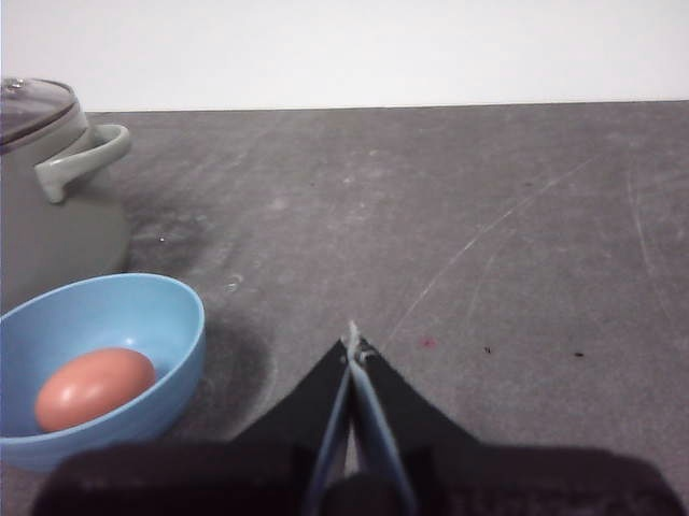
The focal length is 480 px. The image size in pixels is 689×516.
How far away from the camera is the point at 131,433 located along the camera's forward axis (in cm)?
21.8

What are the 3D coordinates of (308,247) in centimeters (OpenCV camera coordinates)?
(-3.9, -0.8, 42.0)

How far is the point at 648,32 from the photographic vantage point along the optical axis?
645 millimetres

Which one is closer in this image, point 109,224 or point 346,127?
point 109,224

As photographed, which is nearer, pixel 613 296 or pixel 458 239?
pixel 613 296

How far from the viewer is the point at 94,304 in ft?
0.96

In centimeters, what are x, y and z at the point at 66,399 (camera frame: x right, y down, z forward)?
(-14.2, 7.1, 24.2)

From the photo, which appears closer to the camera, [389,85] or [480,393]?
[480,393]

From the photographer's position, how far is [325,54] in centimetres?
72.8

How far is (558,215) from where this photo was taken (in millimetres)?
439

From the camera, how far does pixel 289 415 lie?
8.8 centimetres

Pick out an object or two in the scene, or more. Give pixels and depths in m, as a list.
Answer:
- egg (95, 388): 0.245 m

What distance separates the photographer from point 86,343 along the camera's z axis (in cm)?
29.3

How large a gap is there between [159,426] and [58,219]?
14.9cm

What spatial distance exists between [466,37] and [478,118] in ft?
0.38

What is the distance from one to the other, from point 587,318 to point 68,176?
0.33m

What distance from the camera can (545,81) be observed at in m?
0.70

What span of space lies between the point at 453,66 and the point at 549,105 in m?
0.15
